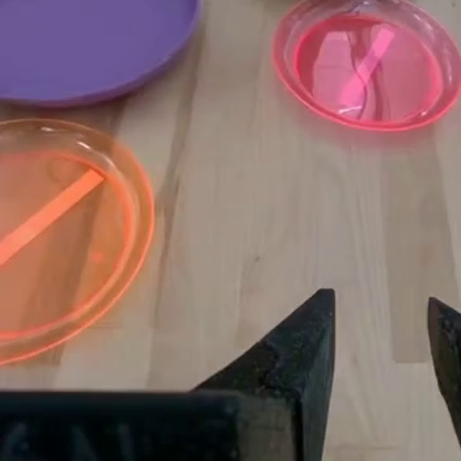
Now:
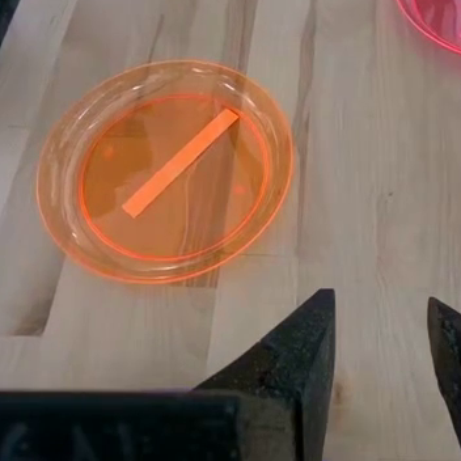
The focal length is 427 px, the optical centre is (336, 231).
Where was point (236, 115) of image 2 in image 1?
[101, 177]
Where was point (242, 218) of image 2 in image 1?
[97, 287]
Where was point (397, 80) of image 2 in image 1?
[273, 144]
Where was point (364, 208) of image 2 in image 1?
[229, 276]
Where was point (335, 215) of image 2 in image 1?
[198, 283]
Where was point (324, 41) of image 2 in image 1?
[202, 102]
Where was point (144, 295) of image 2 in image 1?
out of view
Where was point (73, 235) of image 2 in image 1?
out of view
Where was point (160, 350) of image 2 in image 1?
out of view
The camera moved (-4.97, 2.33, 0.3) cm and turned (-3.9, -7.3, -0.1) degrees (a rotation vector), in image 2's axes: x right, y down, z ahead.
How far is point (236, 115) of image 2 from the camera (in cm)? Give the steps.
In image 1: (101, 177)
Lens distortion: small
Corrected for the turn = (101, 177) rotated by (3.9, 7.3, 0.1) degrees = (166, 151)
Parallax in x = 166 - 236 = -70 px
Pixels from centre = 166 - 336 = -170 px
Depth = (focal length * move right - pixels from centre * move ahead) / parallax = (427 * (-4.97) - (-170) * 0.3) / (-70) = (-2122.19 - (-51)) / (-70) = -2071.19 / (-70) = 29.6 cm
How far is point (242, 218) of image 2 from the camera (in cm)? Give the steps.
In image 1: (97, 287)
Lens distortion: small
Corrected for the turn = (97, 287) rotated by (3.9, 7.3, 0.1) degrees = (165, 255)
Parallax in x = 165 - 242 = -77 px
Pixels from centre = 165 - 336 = -171 px
Depth = (focal length * move right - pixels from centre * move ahead) / parallax = (427 * (-4.97) - (-171) * 0.3) / (-77) = (-2122.19 - (-51.3)) / (-77) = -2070.89 / (-77) = 26.9 cm
